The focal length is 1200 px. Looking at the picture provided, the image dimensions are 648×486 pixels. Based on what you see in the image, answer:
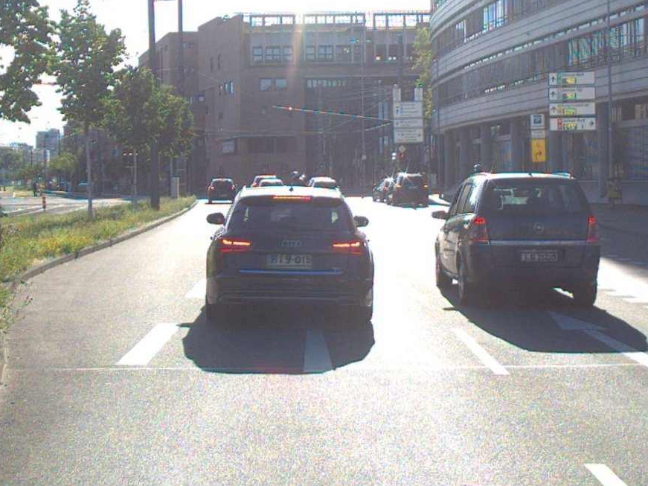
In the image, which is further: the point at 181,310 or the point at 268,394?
the point at 181,310

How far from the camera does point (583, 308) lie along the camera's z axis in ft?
49.2

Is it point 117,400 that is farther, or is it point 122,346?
point 122,346

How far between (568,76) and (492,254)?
33.7m

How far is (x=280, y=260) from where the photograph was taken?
39.7ft

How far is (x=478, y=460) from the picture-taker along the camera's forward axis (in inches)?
271

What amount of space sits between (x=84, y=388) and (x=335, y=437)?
7.79 ft

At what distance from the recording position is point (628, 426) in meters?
7.81

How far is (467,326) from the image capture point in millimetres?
12987

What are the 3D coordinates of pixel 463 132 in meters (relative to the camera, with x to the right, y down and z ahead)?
(8.82, -6.71, 76.02)

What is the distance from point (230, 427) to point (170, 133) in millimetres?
49462

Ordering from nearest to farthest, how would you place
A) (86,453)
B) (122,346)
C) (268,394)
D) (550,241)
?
(86,453), (268,394), (122,346), (550,241)

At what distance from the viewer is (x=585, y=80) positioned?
4657 cm

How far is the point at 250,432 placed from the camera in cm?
746

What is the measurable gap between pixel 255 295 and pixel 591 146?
149 ft

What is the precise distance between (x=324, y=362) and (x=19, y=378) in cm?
258

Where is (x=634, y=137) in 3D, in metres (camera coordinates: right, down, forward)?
(13.12, -4.26, 50.71)

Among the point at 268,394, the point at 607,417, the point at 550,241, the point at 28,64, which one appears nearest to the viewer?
the point at 607,417

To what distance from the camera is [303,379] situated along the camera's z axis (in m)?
9.56

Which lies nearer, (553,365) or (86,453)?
(86,453)

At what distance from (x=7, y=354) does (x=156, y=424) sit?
291 centimetres

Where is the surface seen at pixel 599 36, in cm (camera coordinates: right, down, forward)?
(1185, -845, 5135)

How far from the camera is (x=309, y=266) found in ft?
40.0
